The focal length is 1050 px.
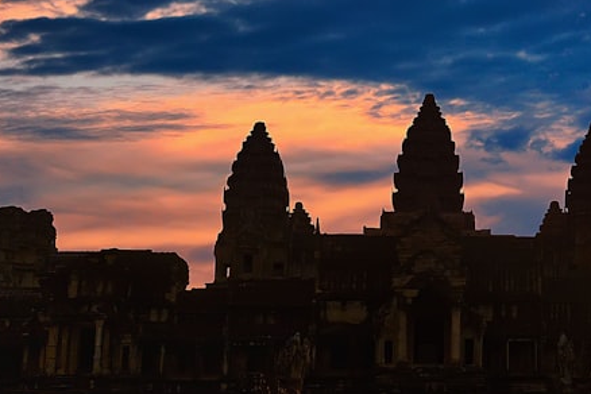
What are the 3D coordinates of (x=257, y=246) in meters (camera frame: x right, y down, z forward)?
(-2.59, 3.42, 73.55)

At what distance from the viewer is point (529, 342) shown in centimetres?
4856

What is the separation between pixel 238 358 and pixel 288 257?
19.9 metres

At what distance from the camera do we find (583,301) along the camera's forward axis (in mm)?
49884

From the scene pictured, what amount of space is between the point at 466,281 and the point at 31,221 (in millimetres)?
44213

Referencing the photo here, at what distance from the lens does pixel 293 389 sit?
25.9 meters

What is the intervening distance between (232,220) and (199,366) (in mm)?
24234

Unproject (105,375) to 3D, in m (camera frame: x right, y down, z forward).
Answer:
(-7.99, 7.64, 46.10)

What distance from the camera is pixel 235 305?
52.6 meters

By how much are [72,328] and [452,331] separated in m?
18.9

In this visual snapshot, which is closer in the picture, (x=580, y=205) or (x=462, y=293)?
(x=462, y=293)

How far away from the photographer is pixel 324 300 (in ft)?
160

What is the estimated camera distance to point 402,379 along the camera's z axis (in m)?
41.9

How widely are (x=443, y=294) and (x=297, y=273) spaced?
80.0ft

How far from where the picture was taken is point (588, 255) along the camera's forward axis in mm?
67687

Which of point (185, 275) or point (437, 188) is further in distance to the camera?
point (437, 188)

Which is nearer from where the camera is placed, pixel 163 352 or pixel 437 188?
pixel 163 352

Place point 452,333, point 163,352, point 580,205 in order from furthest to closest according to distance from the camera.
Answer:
1. point 580,205
2. point 163,352
3. point 452,333

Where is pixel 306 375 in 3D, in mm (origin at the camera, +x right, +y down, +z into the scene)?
(486, 7264, 42861)

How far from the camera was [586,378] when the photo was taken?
74.8 ft

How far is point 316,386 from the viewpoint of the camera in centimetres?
4140

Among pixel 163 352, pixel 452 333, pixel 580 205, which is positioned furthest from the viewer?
pixel 580 205

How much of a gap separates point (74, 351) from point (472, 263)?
1978cm
